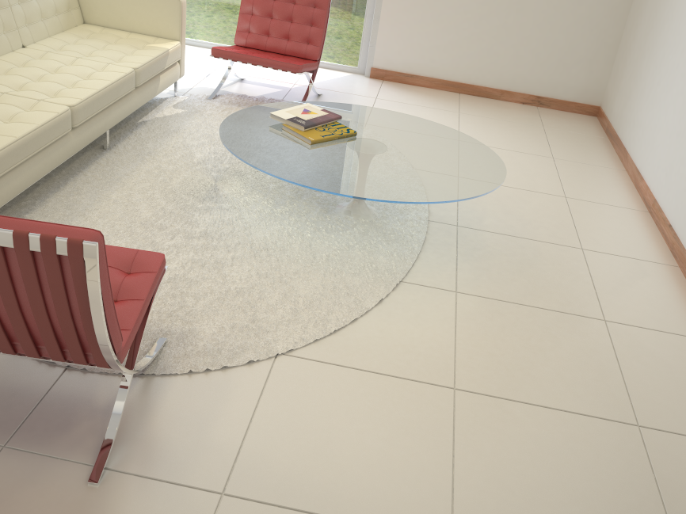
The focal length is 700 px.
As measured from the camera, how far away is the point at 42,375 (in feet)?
8.21

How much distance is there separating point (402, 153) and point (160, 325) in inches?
62.2

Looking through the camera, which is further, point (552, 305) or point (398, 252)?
point (398, 252)

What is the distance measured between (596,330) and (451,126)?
8.56 feet

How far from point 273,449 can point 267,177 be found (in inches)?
83.4

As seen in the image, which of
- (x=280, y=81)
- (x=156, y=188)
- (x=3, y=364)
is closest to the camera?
(x=3, y=364)

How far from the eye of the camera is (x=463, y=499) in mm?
2273

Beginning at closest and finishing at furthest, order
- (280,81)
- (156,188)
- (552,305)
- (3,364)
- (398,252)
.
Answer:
(3,364)
(552,305)
(398,252)
(156,188)
(280,81)

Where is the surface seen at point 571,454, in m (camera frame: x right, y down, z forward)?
(0.80, 0.69, 2.50)

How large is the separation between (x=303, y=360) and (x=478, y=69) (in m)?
4.17

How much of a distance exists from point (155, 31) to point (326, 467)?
3.68m

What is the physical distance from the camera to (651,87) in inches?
190

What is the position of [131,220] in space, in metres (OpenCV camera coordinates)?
(-1.06, -0.18, 3.50)

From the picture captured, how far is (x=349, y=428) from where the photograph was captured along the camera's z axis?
248cm

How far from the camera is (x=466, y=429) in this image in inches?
100

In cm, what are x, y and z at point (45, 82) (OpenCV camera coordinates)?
(-163, -95, 380)

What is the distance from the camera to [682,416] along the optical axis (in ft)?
9.04

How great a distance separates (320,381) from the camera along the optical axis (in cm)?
267

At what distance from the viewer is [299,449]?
7.75 ft

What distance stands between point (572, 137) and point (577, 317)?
2.70 metres

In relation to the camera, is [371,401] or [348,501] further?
[371,401]

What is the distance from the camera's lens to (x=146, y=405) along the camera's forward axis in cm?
245

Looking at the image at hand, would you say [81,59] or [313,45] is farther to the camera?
[313,45]
